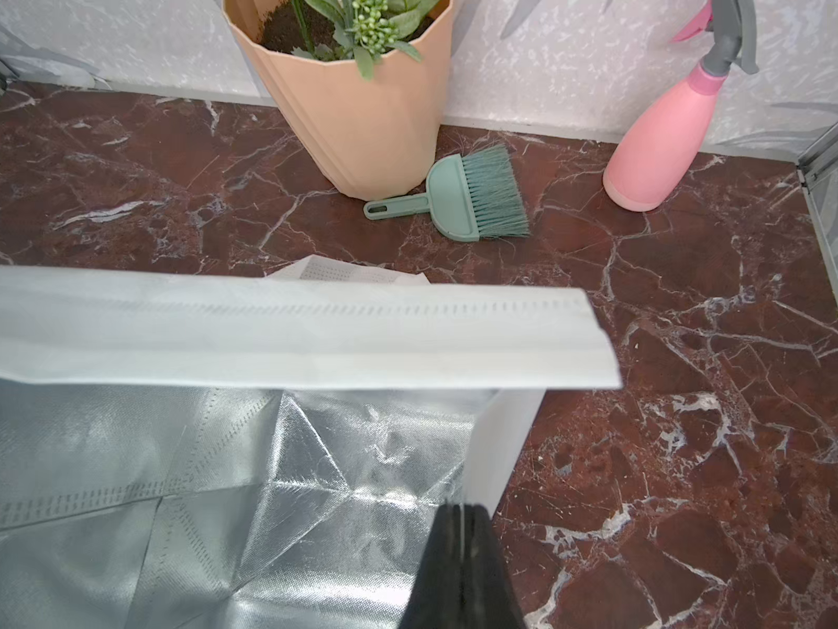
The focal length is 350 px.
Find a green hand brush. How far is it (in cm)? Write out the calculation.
Position in the image: (472, 202)
Edges: (374, 219), (517, 189)
Apparent size = sqrt((517 - 374)^2 + (219 - 189)^2) = 146 px
Actual size: about 18.2 cm
Depth = focal length * actual size / apparent size = 350 * 18.2 / 146 = 43.6 cm
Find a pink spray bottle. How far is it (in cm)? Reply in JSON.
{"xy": [657, 149], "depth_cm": 38.6}
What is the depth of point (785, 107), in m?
0.47
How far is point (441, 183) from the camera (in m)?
0.45
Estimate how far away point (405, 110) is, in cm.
32.5
